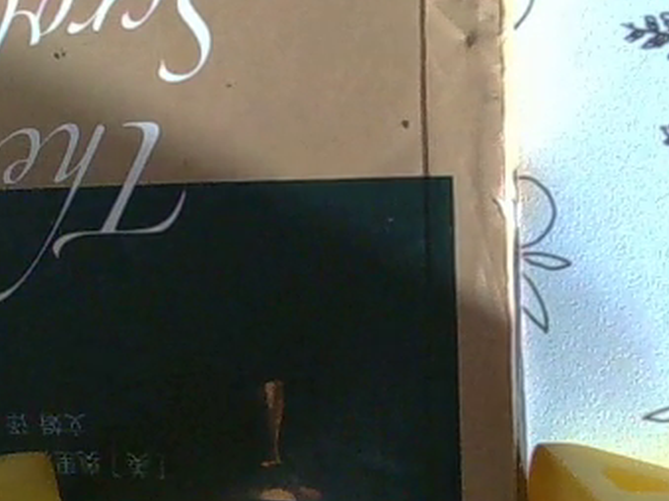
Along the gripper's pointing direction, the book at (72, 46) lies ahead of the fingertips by 2 centimeters.
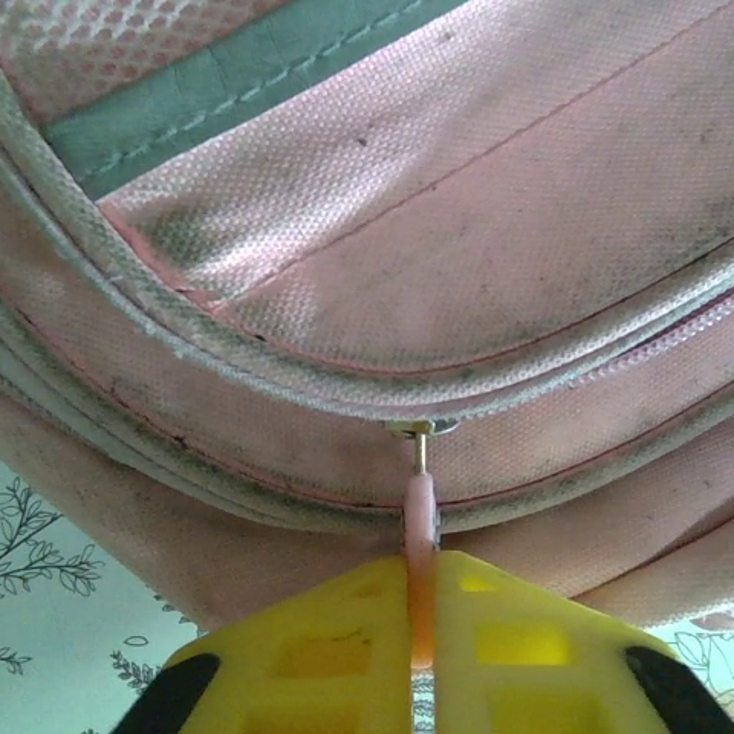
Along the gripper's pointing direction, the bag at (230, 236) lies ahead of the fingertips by 2 centimeters.
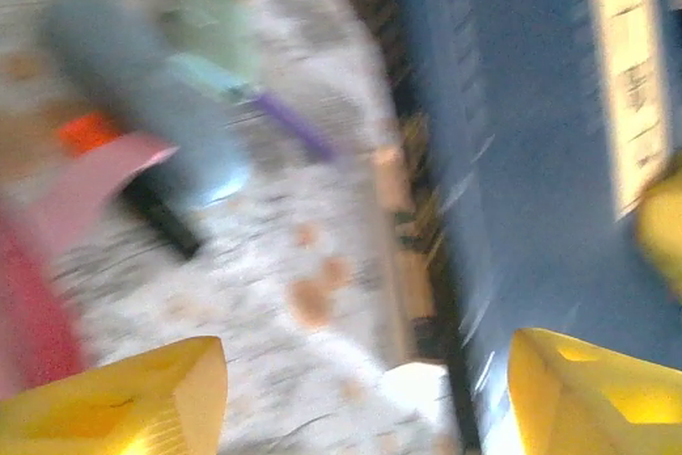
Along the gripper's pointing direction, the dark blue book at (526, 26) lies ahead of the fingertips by 5 centimeters.
